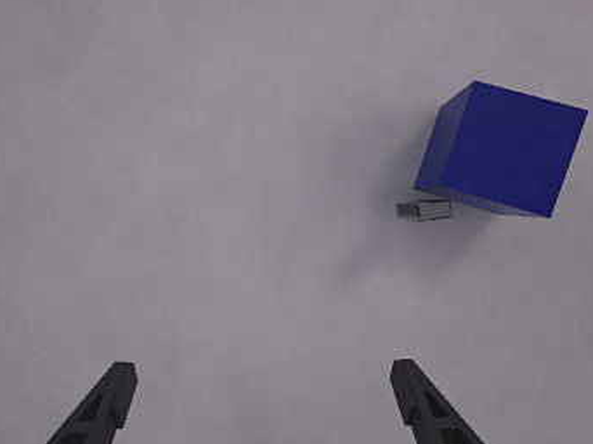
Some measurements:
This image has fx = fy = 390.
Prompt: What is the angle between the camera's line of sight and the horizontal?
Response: 86°

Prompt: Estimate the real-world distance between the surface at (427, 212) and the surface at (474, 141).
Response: 3.7 centimetres

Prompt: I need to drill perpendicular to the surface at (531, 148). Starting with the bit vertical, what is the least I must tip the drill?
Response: 0°

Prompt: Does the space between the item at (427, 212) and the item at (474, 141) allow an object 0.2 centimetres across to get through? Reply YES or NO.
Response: YES

